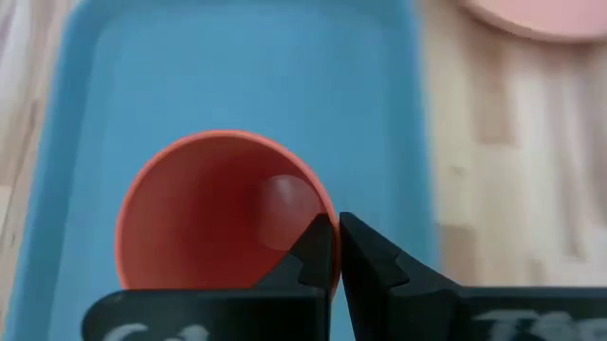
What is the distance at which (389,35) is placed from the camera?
29.3 cm

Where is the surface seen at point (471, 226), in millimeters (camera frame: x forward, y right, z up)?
(254, 137, -44)

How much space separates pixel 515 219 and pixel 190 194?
256 millimetres

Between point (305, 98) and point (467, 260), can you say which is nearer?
point (467, 260)

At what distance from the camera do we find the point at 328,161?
0.899 feet

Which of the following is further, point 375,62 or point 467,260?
point 375,62

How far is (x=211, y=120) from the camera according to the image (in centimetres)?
29.0

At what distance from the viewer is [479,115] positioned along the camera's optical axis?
0.273 m

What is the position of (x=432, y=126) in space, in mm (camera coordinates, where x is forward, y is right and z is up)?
(274, 112, 42)

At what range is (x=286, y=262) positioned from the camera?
6.9 centimetres

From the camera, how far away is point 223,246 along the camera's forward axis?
14.4 cm

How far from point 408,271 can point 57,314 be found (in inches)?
12.78

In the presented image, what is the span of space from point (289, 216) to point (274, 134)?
13.4 centimetres

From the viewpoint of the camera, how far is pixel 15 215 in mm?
287

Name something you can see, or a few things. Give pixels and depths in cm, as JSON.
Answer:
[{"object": "cup", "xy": [220, 210], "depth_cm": 14.5}]

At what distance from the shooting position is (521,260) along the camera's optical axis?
24.6 centimetres

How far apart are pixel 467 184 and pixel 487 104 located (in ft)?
0.253

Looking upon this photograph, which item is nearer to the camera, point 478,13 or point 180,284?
point 180,284
